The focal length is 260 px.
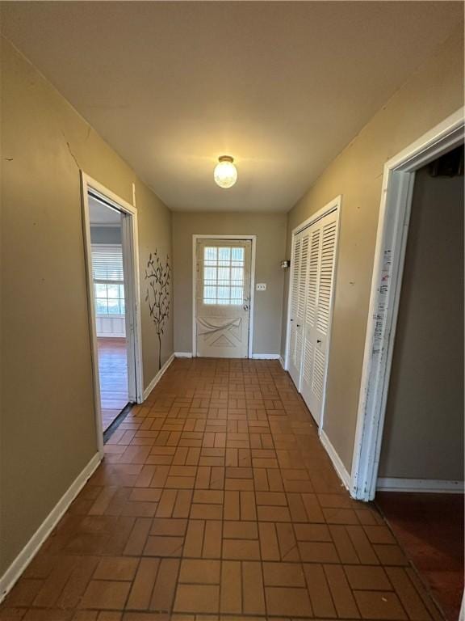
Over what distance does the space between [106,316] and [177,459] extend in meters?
4.24

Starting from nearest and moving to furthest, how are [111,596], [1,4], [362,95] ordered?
[1,4]
[111,596]
[362,95]

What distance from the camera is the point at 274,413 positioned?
2709 mm

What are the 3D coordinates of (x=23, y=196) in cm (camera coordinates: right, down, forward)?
(-99, -54, 120)

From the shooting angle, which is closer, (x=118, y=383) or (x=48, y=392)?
(x=48, y=392)

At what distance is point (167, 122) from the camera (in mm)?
1640

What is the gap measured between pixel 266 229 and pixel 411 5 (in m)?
3.20

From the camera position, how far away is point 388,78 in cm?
125

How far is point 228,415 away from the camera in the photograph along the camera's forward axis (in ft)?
8.68

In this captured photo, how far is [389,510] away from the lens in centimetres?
161

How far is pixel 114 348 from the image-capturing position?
480 centimetres

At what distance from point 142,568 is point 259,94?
98.6 inches

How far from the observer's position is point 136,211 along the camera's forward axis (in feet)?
8.48

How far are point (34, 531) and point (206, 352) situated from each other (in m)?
3.17

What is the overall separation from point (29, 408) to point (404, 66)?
95.3 inches

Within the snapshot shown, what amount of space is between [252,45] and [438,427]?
230 centimetres

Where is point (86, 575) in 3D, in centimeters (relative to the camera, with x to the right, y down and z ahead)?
(-70, 128, 123)

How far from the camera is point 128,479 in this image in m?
1.81

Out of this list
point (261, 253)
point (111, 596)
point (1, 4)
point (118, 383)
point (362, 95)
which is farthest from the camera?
point (261, 253)

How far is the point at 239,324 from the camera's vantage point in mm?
4328

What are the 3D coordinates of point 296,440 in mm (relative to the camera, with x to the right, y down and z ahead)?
(572, 1155, 2277)

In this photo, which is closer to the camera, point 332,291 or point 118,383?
point 332,291

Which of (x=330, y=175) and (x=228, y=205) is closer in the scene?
(x=330, y=175)
